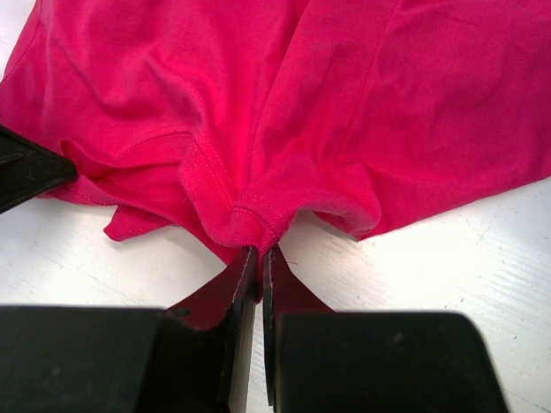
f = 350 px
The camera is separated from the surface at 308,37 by 20.4 cm.
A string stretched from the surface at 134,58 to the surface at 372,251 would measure 20.4 cm.
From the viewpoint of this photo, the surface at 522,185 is 20.9 cm away.
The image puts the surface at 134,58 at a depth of 23.6 cm.
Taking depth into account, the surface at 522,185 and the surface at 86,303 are 29.8 cm apart.
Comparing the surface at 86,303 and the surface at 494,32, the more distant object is the surface at 86,303.
